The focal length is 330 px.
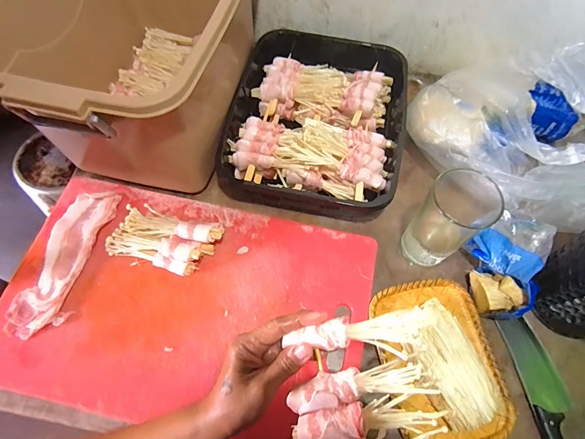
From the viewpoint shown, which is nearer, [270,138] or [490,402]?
[490,402]

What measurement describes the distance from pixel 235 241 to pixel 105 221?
0.175 m

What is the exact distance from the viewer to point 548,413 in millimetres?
345

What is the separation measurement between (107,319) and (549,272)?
0.519 meters

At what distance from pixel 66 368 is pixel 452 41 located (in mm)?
698

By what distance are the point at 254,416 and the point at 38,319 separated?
0.977 ft

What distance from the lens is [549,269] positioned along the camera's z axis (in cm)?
37.4

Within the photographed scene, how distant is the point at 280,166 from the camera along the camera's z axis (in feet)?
1.513

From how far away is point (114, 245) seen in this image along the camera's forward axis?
432mm

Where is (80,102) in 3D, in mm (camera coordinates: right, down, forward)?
(-193, -105, 320)

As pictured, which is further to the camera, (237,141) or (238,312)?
(237,141)

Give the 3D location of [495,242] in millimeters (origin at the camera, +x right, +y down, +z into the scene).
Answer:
(242, 29, 392)

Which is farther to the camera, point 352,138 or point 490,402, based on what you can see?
point 352,138

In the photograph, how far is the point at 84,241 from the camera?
0.432 m

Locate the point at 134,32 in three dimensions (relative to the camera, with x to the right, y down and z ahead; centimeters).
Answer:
(-25.4, -29.8, 57.5)

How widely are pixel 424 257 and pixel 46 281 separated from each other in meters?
0.469

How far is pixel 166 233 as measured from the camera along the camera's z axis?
0.425 metres

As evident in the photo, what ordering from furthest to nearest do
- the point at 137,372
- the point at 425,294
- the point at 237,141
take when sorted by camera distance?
the point at 237,141
the point at 425,294
the point at 137,372

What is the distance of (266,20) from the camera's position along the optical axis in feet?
1.906

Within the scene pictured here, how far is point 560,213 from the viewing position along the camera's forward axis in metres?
0.414

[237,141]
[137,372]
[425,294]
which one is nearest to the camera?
[137,372]

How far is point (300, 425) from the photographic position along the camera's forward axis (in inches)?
10.13

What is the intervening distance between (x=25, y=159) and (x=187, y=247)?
0.572 meters
